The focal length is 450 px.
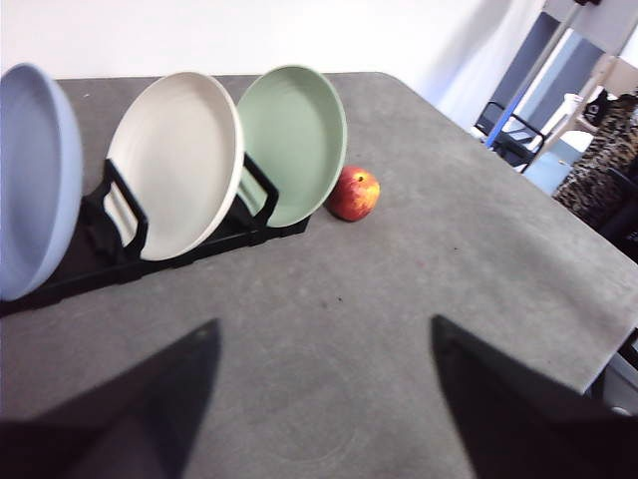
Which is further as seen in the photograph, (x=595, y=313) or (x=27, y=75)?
(x=595, y=313)

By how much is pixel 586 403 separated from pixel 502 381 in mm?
15

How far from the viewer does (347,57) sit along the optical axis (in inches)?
40.27

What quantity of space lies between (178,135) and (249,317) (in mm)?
218

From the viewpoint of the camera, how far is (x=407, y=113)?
3.308ft

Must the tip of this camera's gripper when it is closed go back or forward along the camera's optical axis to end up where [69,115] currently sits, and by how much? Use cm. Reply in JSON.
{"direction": "forward", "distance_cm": 21.1}

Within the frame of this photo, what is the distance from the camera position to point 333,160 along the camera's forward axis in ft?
1.713

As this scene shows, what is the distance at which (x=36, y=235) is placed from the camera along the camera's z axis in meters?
0.396

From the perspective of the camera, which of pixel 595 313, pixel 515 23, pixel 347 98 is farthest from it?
pixel 515 23

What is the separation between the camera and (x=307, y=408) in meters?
0.431

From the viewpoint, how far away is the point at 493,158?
98.5 cm

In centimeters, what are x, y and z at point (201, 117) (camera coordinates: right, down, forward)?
(-13.4, -13.3, 49.0)

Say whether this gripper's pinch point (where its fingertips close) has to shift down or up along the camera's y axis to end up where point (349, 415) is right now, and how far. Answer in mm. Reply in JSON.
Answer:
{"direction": "down", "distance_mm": 143}

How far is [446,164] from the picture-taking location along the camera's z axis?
2.932ft

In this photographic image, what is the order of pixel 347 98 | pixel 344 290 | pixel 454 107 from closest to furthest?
pixel 344 290 → pixel 347 98 → pixel 454 107

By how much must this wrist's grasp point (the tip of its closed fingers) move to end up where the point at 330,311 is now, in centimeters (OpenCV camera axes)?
(0.5, 5.7, 39.6)

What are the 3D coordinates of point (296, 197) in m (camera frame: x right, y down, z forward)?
(-0.037, -0.054, 0.561)

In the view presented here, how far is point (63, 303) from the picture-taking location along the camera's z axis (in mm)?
431

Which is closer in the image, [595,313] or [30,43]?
[30,43]

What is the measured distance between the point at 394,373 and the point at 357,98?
0.664 m

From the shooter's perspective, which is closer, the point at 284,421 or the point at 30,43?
the point at 284,421

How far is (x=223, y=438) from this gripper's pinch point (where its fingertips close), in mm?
305

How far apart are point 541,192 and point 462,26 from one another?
51.8 cm

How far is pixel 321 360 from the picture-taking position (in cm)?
47.4

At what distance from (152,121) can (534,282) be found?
591 mm

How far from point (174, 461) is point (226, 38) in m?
0.825

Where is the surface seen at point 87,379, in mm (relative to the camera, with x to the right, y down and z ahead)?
(-204, 119, 389)
